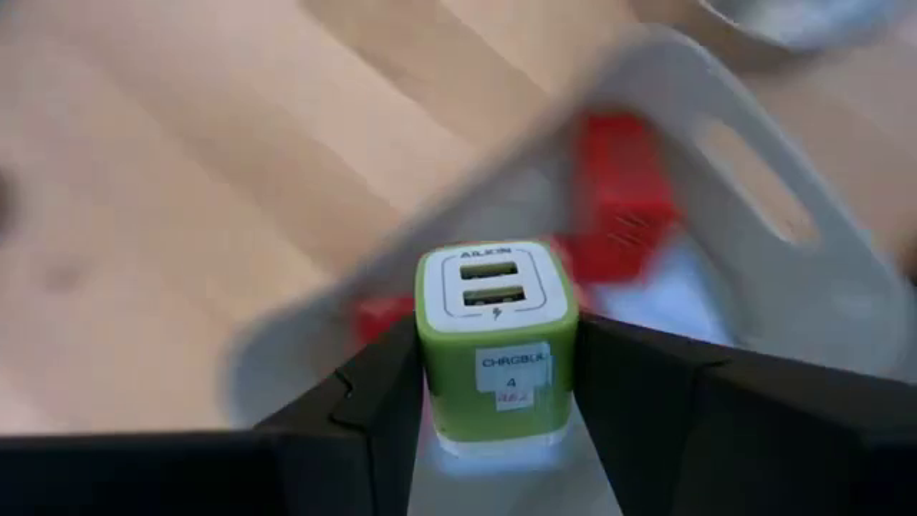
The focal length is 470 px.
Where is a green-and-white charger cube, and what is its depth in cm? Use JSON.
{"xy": [499, 333], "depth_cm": 8.8}
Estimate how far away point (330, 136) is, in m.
0.234
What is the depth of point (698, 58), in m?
0.153
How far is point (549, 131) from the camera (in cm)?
23.4
